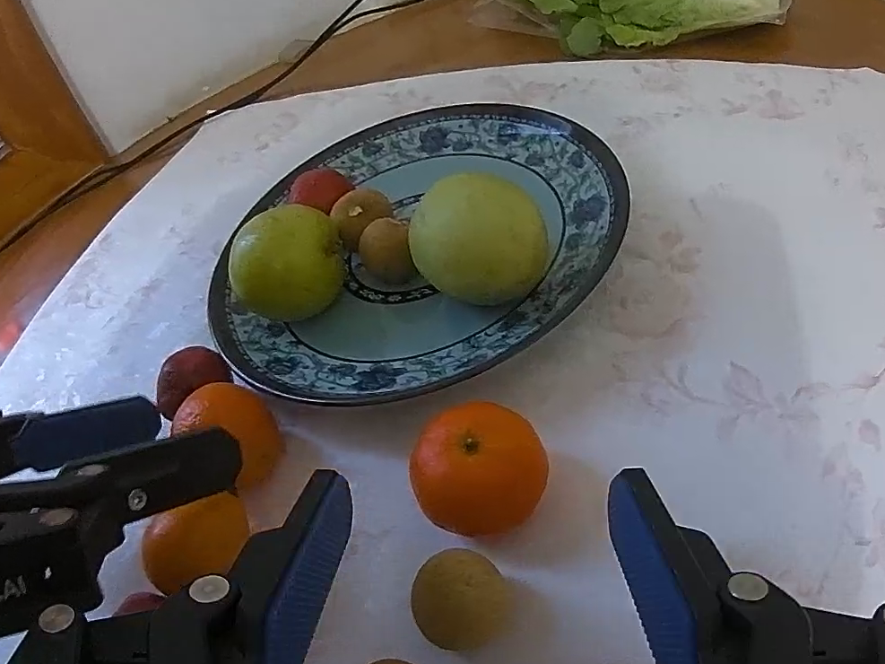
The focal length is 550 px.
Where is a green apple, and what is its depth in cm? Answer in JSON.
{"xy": [284, 259], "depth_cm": 18.2}
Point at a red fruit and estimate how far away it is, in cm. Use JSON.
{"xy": [319, 187], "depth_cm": 22.4}
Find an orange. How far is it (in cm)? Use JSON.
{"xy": [479, 466], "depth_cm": 12.9}
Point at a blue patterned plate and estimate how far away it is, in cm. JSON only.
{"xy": [384, 345], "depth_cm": 19.2}
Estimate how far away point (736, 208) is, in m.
0.204
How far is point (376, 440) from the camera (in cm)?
17.3
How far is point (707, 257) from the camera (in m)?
0.191
